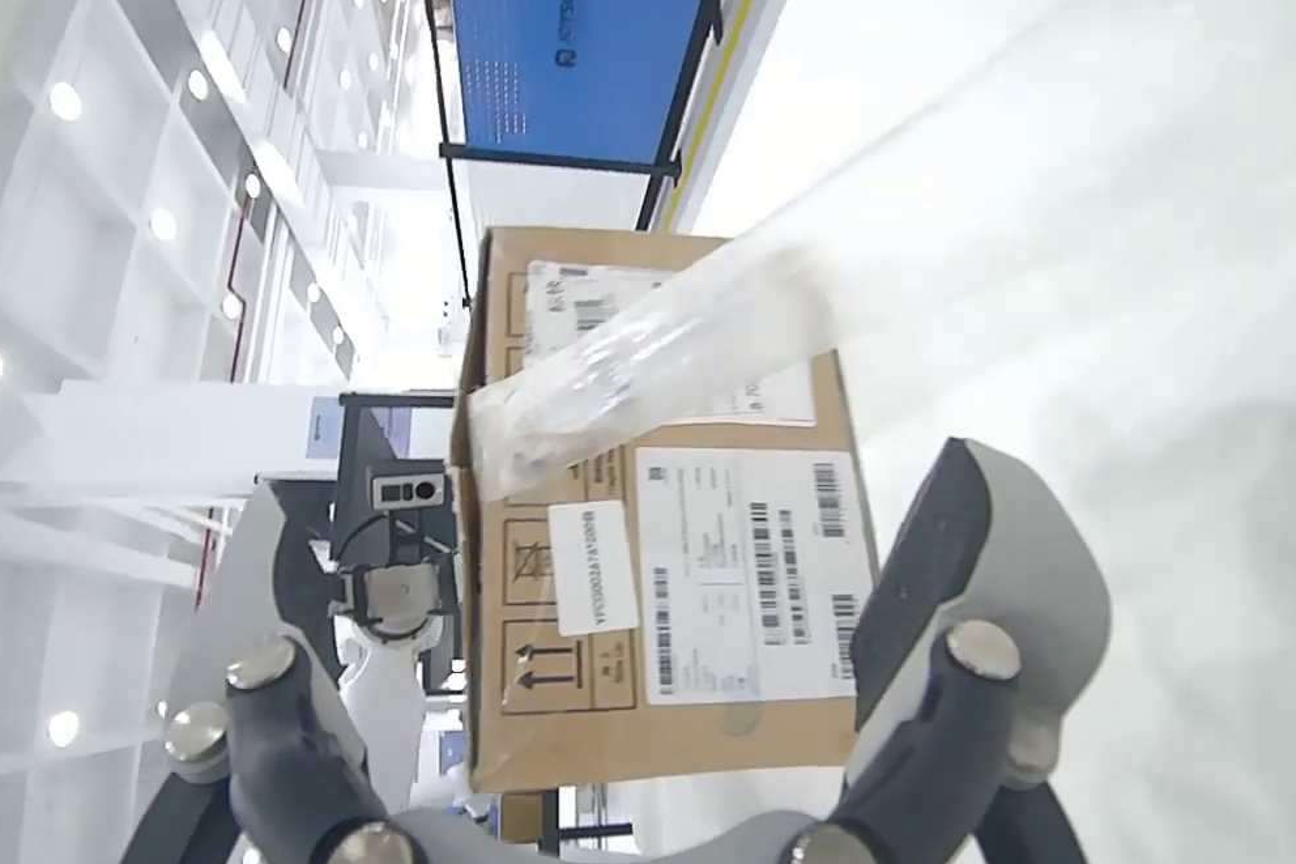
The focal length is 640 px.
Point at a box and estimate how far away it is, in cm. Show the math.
Position in the image: (666, 616)
Opposite edges: (459, 513), (860, 488)
Size in pixels = √((860 - 459)² + (513 - 488)²) = 402 px
True size ≈ 16.9 cm
Distance from the camera = focal length · true size / size in pixels = 640 · 16.9 / 402 = 26.9 cm
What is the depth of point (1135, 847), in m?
0.150
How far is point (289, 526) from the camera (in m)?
0.102
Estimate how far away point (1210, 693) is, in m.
0.134
